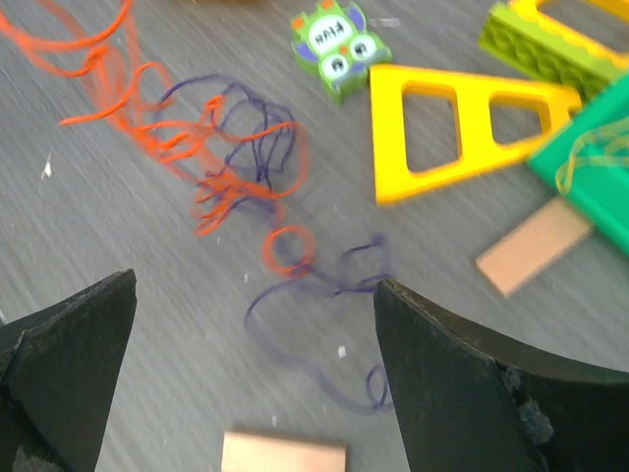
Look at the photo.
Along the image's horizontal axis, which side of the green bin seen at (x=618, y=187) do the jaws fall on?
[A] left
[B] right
[A]
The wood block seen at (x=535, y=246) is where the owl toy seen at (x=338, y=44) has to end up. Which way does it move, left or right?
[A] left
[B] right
[B]
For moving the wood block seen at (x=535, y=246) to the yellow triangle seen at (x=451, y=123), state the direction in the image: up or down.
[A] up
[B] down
[A]
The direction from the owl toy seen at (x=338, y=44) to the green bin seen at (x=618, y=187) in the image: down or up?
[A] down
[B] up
[A]
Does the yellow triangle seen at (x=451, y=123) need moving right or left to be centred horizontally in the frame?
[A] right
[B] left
[B]
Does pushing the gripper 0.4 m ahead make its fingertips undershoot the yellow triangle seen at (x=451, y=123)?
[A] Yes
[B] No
[B]
